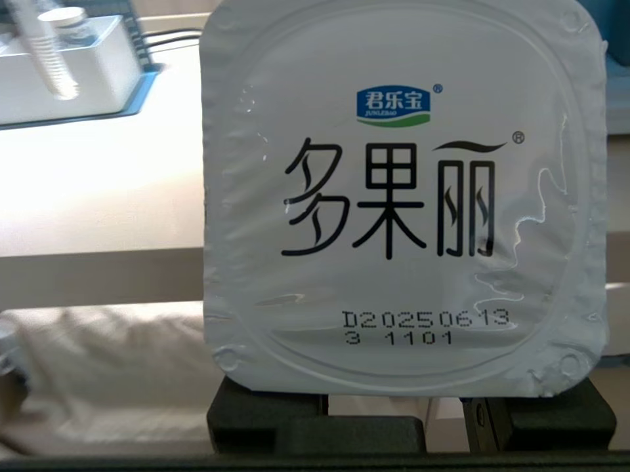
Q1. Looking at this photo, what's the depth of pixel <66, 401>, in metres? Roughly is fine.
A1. Maybe 0.87 metres.

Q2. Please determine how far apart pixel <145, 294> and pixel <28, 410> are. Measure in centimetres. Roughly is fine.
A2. Close to 58 centimetres.

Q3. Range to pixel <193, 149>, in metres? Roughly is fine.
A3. 0.60 metres, roughly.

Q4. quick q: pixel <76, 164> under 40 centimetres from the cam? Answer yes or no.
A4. No

